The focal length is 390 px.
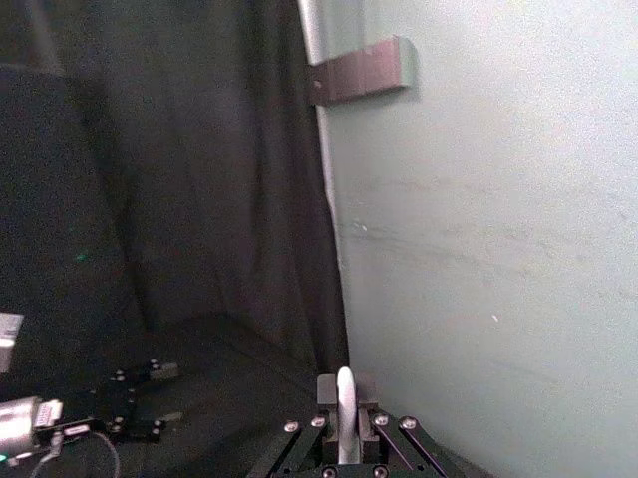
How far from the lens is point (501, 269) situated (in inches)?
27.40

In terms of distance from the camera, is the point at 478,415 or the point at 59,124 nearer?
the point at 59,124

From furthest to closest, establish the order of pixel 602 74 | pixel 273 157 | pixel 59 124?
pixel 273 157
pixel 59 124
pixel 602 74

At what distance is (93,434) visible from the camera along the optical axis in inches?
17.53

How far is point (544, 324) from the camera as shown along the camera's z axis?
66.0cm

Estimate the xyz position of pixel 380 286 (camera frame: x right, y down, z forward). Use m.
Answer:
(0.147, 0.112, 0.941)

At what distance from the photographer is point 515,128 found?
0.622 metres

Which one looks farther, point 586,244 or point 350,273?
point 350,273

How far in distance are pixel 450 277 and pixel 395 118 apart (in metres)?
0.339

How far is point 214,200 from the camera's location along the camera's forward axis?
0.924 m

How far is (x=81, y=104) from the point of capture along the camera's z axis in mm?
754

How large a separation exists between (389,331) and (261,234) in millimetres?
392

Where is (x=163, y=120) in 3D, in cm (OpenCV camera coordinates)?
(-33.1, -25.4, 83.5)

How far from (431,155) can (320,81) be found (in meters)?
0.311

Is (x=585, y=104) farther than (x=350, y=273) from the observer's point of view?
No

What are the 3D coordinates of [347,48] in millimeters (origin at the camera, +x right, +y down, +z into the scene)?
(61, -408, 832)

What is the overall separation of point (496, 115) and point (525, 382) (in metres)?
0.482

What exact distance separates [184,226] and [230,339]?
28.2cm

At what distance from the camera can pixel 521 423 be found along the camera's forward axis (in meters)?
0.740

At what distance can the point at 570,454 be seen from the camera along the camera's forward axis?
68.2cm

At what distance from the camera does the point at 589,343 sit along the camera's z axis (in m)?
0.614

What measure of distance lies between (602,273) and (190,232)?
802mm

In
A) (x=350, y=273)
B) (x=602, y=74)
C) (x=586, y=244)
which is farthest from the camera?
(x=350, y=273)
